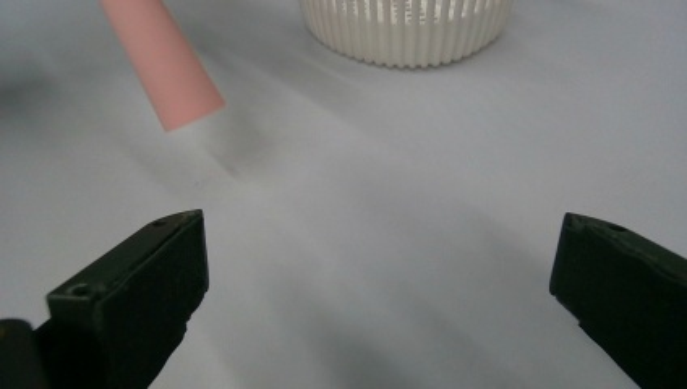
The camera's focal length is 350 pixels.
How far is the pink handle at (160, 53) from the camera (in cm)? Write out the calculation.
Real size ≈ 2.5 cm
Opposite edges: (135, 67), (186, 41)
Size in pixels = √((186 - 135)² + (67 - 41)²) = 57 px
Distance = focal length × real size / size in pixels = 350 × 2.5 / 57 = 15.4 cm
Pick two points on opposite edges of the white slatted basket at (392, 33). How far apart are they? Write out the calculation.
Real size ≈ 12.0 cm
Opposite edges: (313, 34), (498, 34)
Size in pixels = 498 - 313 = 185 px
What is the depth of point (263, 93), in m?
0.225
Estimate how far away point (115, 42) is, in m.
0.291
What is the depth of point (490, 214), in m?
0.155
